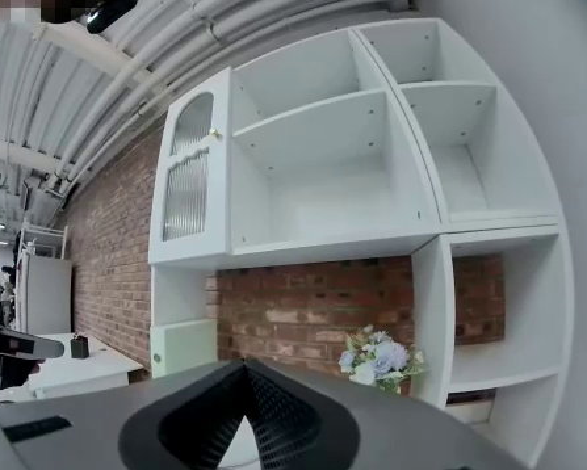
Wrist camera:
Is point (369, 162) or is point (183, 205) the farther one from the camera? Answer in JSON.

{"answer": "point (369, 162)"}

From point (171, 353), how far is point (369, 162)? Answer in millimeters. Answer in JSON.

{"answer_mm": 835}

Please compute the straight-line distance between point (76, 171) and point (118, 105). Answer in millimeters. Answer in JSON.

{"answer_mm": 1097}

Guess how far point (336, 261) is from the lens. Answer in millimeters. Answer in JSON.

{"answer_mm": 668}

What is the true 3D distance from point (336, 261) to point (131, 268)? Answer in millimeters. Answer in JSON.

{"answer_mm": 1257}

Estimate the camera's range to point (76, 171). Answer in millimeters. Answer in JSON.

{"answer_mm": 1480}

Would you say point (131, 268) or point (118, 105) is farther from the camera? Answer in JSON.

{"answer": "point (118, 105)"}

